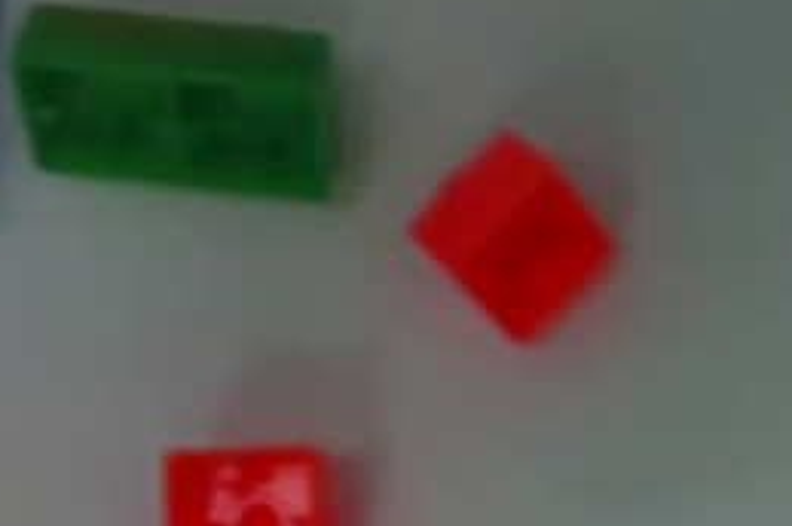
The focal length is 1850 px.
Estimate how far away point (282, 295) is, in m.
0.204
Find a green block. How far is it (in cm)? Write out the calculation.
Location: (133, 99)
Edge pixels: (16, 84), (338, 120)
Apparent span = √((338 − 16)² + (120 − 84)²) = 324 px
Actual span ≈ 3.3 cm
Distance = focal length × actual span ÷ apparent span = 1850 × 3.3 ÷ 324 = 18.8 cm
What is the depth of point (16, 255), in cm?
20.3
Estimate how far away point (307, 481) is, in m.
0.191
